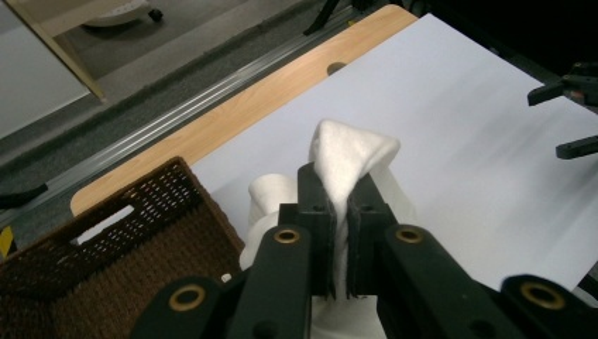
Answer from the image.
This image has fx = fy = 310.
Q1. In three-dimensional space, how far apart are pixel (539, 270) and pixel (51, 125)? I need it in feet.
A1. I get 5.5 ft.

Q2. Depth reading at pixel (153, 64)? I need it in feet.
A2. Approximately 4.8 ft.

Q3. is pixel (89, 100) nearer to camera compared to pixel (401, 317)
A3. no

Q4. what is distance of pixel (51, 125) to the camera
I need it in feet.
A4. Looks like 4.3 ft.

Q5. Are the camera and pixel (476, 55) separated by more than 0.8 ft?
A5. yes

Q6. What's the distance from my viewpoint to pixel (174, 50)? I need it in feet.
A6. About 5.0 ft.

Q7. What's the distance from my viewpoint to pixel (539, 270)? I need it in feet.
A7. Depth: 1.4 ft.

